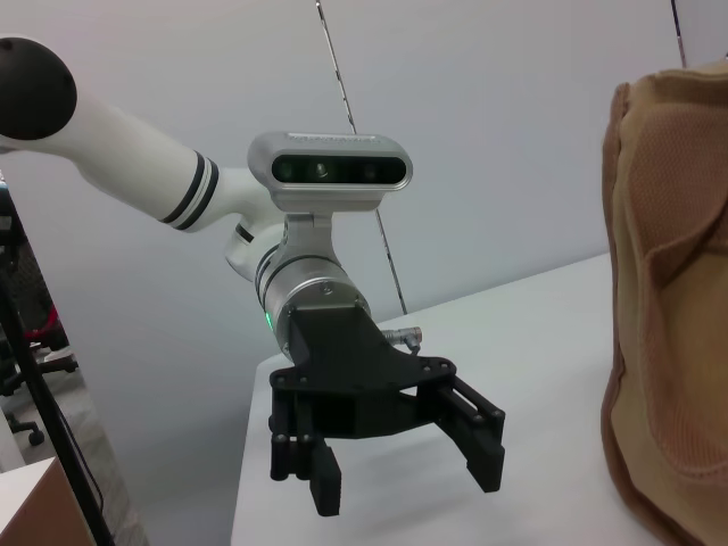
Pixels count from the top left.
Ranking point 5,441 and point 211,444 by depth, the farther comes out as point 5,441.
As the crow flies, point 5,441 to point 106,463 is 30.8 centimeters.
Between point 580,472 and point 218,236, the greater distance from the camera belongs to point 218,236.
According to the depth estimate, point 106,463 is 225.1 centimeters from the camera.
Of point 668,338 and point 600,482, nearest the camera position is point 668,338.
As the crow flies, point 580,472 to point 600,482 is 1.7 centimeters.
